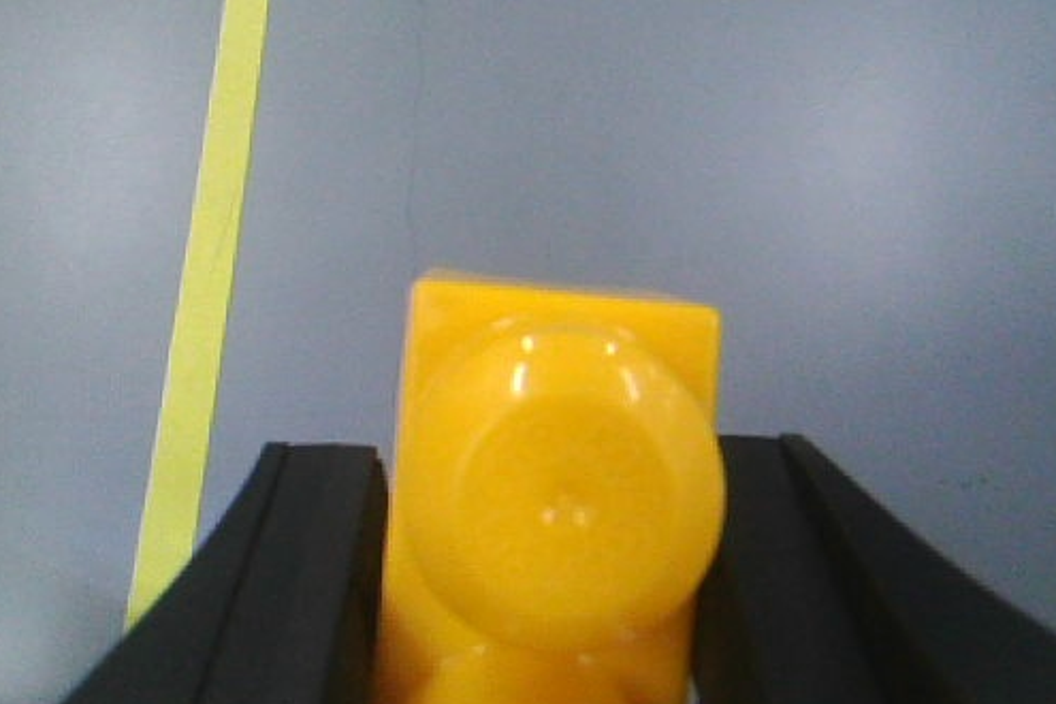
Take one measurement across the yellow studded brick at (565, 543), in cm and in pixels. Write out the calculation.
True span: about 3.2 cm
Endpoints: (389, 527), (714, 557)
Span in pixels = sqrt((714 - 389)^2 + (557 - 527)^2) = 326 px
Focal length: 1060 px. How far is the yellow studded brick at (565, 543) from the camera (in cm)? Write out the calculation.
Depth = focal length * true span / span in pixels = 1060 * 3.2 / 326 = 10.4 cm
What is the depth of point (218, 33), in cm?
125.6
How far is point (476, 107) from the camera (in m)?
1.263
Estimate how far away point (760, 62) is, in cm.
132.4
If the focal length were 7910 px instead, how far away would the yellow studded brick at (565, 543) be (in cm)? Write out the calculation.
Depth = focal length * true span / span in pixels = 7910 * 3.2 / 326 = 77.6 cm
